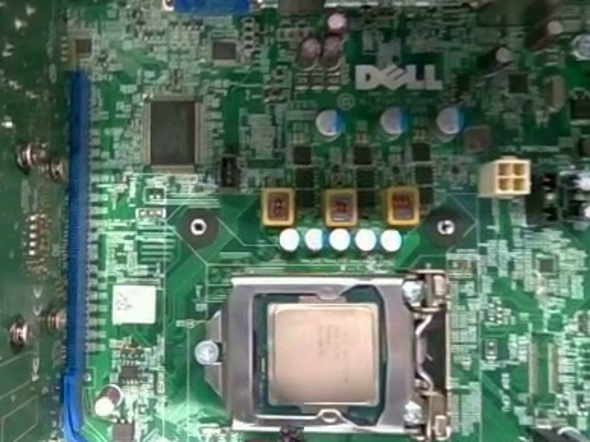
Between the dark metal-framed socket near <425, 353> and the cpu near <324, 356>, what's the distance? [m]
0.031
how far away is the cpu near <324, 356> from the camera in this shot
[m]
0.179
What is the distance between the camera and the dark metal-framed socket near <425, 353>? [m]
0.185
